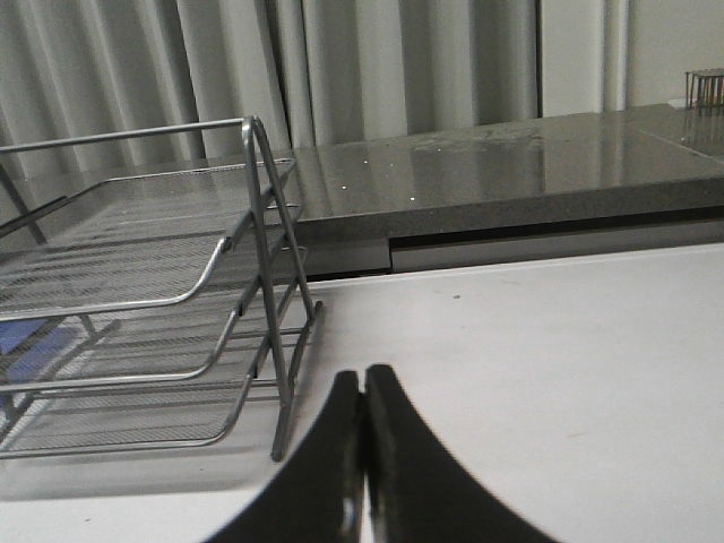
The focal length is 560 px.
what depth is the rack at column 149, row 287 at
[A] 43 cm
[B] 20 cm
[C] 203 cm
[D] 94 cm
[A] 43 cm

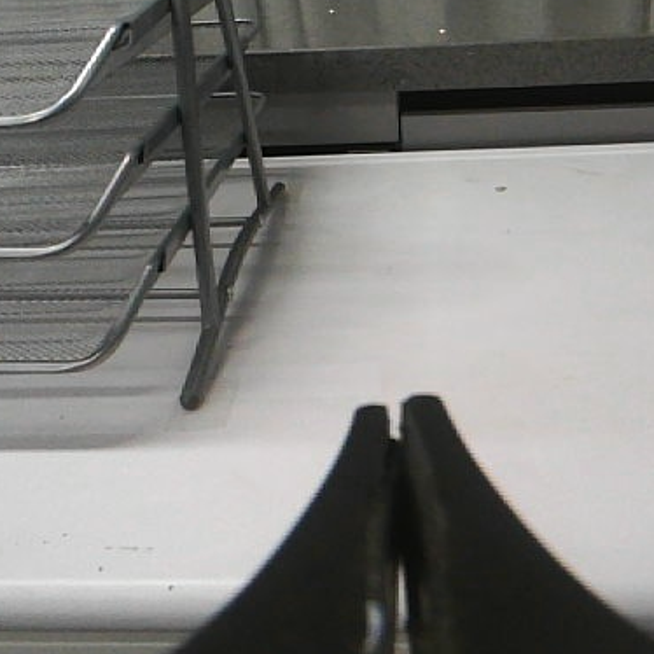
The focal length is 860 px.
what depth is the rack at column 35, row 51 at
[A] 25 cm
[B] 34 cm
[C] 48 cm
[C] 48 cm

